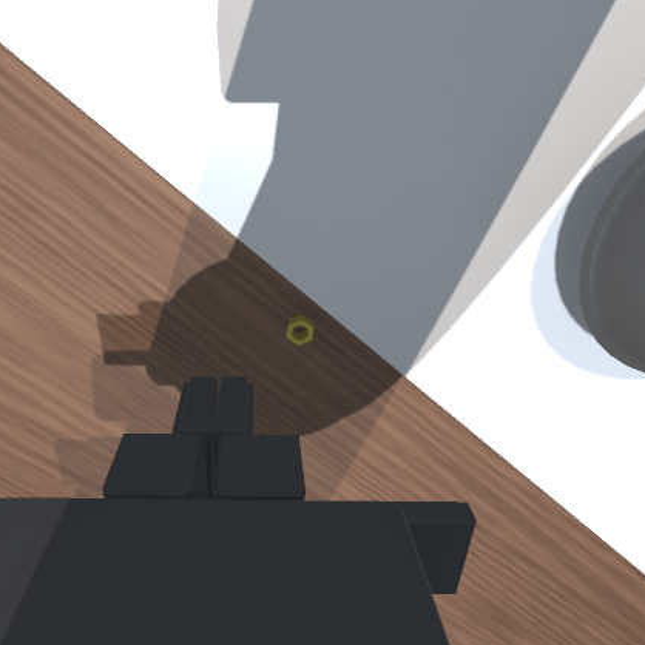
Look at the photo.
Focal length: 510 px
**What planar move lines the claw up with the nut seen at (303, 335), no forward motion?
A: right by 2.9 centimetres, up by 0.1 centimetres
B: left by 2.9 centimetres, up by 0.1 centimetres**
A

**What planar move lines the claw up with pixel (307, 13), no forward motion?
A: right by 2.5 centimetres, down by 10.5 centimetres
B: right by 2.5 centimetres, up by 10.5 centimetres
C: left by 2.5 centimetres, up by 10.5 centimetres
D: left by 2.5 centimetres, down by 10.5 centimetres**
B

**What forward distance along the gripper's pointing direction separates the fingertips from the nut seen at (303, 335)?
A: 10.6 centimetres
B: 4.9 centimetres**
B

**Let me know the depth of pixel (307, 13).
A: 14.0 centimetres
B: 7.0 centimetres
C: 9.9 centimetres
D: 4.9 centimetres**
A

